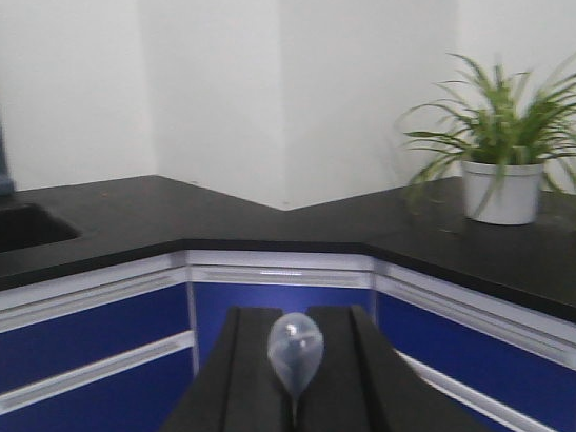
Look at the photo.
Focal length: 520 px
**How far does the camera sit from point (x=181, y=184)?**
156.8 centimeters

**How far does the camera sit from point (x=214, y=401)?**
8.4 centimeters

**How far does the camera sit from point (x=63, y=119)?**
163.6 centimeters

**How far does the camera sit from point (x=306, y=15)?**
118.9 centimeters

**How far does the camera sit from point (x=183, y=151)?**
161.7 centimeters

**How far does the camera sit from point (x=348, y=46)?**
128.3 centimeters

